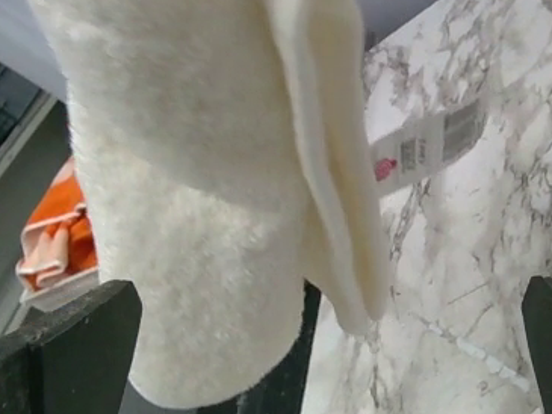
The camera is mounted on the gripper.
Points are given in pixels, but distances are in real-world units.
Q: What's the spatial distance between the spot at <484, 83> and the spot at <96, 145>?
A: 16.0 inches
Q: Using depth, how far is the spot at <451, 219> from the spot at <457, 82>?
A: 6.1 inches
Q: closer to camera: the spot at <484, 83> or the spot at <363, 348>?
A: The spot at <363, 348>
